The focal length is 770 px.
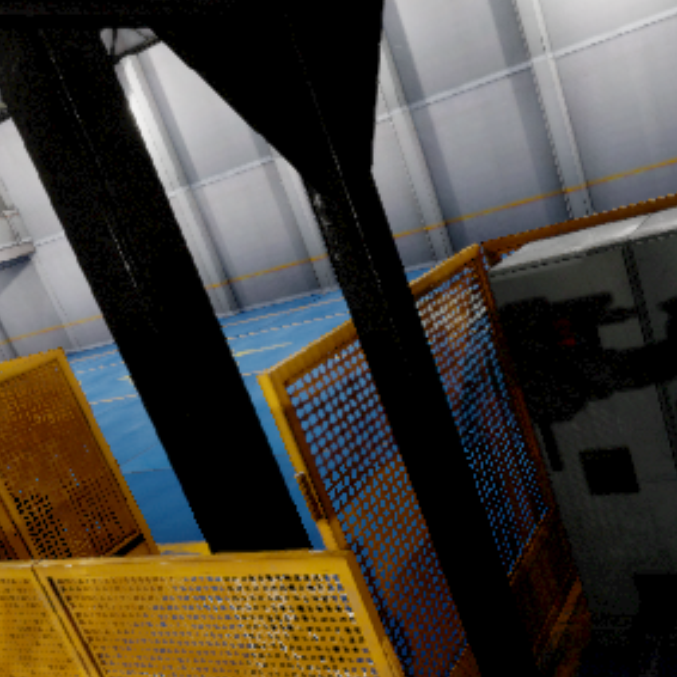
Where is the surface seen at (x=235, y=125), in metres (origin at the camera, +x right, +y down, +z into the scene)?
(-2.66, -6.00, 22.99)

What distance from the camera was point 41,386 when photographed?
711 cm

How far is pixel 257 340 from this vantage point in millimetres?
18695

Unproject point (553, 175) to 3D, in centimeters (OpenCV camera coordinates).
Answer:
(536, -395, 1826)

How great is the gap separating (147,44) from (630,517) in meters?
23.1

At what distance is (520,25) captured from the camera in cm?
1736

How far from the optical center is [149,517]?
9034 mm

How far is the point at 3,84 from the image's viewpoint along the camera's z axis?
14.4 feet

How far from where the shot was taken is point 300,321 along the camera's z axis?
63.4 feet

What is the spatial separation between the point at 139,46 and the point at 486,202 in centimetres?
1140

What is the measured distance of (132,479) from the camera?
10.8 meters

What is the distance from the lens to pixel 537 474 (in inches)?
179

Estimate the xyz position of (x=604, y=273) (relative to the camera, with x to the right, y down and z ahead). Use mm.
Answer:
(1204, -287, 3289)

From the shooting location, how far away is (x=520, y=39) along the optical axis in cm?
1766
